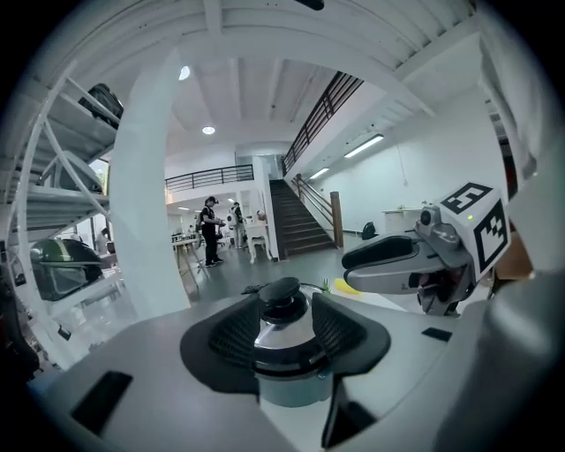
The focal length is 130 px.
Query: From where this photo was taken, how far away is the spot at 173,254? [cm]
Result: 66.0 centimeters
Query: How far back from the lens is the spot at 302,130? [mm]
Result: 3953 millimeters
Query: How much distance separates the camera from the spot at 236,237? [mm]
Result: 4189 millimeters
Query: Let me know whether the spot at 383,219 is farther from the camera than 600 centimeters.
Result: no
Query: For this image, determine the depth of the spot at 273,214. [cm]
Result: 256.6 centimeters
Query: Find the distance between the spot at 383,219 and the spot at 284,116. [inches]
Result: 268.3 inches
